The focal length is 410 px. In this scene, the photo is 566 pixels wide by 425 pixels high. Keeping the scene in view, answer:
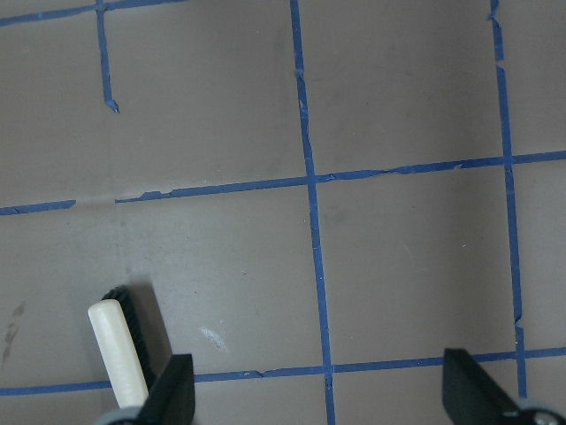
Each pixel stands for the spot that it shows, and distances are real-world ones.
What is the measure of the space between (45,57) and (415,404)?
0.635 meters

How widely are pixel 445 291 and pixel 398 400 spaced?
5.88 inches

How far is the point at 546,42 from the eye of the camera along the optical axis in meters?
0.477

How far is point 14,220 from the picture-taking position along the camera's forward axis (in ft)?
1.741

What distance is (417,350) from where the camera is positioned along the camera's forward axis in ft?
1.667

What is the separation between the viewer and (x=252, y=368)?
20.57 inches

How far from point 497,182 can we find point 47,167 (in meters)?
0.558

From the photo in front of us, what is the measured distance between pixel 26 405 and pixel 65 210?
0.269 m

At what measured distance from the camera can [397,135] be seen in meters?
0.494

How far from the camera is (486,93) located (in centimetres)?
48.5

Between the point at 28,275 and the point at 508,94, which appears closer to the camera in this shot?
the point at 508,94

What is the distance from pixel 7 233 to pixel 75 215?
0.316ft

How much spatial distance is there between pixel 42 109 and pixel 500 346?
2.105ft

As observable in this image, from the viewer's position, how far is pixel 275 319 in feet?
1.696

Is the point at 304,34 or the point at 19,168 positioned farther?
the point at 19,168

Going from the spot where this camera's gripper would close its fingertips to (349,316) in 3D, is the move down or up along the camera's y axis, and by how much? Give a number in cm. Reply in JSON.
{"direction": "down", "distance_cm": 7.1}

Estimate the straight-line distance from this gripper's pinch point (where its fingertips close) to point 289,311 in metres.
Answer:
0.361

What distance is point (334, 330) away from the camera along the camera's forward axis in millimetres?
513

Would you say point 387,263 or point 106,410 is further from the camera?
point 106,410

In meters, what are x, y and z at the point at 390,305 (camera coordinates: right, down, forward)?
(0.130, 0.114, 0.507)

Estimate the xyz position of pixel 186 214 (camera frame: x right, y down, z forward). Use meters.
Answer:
(-0.124, 0.003, 0.516)

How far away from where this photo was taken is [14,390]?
0.545 m

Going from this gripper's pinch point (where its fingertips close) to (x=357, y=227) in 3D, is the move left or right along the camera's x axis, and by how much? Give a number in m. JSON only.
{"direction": "right", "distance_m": 0.077}

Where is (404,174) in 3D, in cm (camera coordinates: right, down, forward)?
(14.4, -4.5, 49.7)

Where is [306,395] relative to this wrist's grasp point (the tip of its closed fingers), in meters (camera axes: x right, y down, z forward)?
(0.016, 0.173, 0.360)
